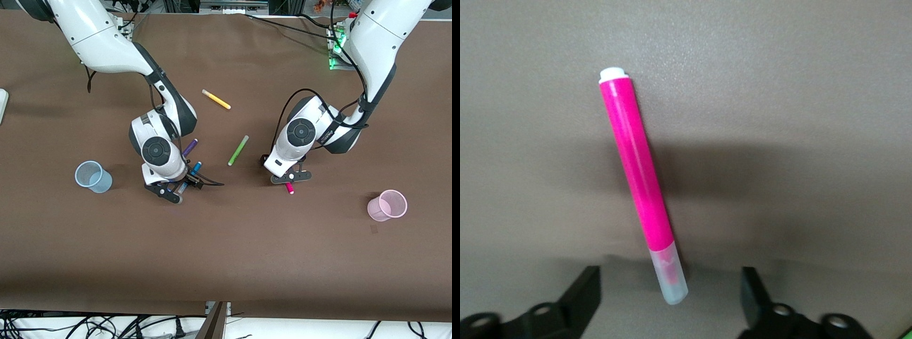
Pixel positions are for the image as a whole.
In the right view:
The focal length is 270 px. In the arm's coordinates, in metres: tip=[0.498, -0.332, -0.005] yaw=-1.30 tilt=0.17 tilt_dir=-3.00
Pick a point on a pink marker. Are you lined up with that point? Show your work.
Pink marker: at (642, 191)
Where the gripper would land: (671, 276)
Gap right in the image: about -0.013 m
Gap up in the image: about 0.055 m
Image right, in the arm's axes = (cos(yaw), sin(yaw)) = (cos(-1.30), sin(-1.30)) = (0.267, -0.964)
Image up, in the arm's axes = (-sin(yaw), cos(yaw)) = (0.964, 0.267)
Move = gap right * image right + gap up * image up = -0.013 * (0.267, -0.964) + 0.055 * (0.964, 0.267) = (0.050, 0.027) m
Target = tip + move = (0.498, -0.332) + (0.050, 0.027) = (0.548, -0.305) m
Length of the move = sqrt(0.050^2 + 0.027^2) = 0.057 m
Lined up (within 0.02 m)? 0.057 >= 0.02, so no
